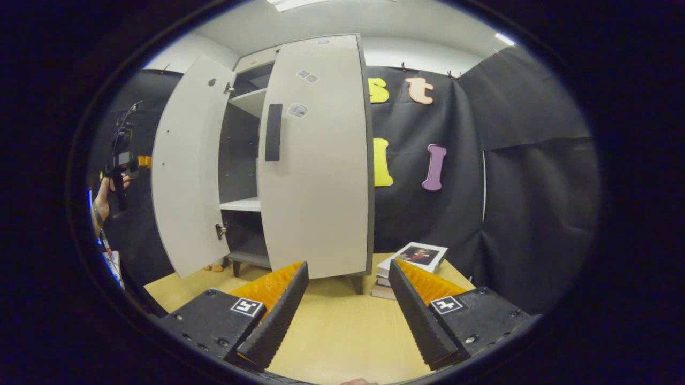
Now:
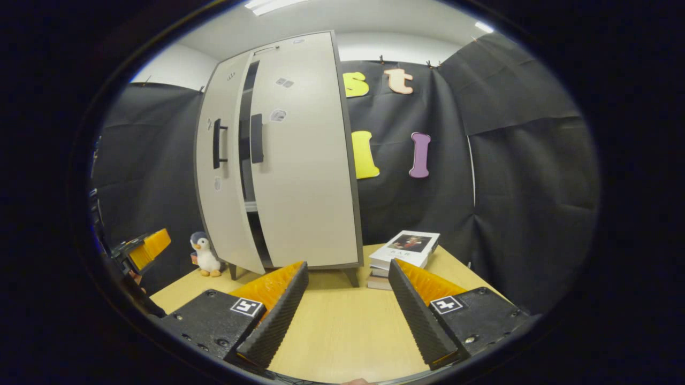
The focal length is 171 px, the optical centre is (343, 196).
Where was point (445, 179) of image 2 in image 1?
[457, 194]
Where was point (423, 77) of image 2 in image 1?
[443, 88]
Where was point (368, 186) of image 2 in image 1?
[381, 195]
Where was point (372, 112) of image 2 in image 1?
[390, 120]
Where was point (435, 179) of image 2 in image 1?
[447, 193]
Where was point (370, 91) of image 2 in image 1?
[390, 98]
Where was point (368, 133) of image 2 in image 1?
[385, 142]
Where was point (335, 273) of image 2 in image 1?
[340, 280]
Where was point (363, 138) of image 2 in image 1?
[380, 145]
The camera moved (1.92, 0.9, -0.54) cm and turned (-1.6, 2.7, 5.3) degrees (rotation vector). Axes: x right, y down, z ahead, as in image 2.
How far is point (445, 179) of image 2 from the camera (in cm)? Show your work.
Match in image 1: (457, 194)
Lens distortion: too large to triangulate
Depth by eye ≈ 89.1 cm
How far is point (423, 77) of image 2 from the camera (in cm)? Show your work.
Match in image 1: (443, 88)
Lens distortion: too large to triangulate
Depth by eye ≈ 82.3 cm
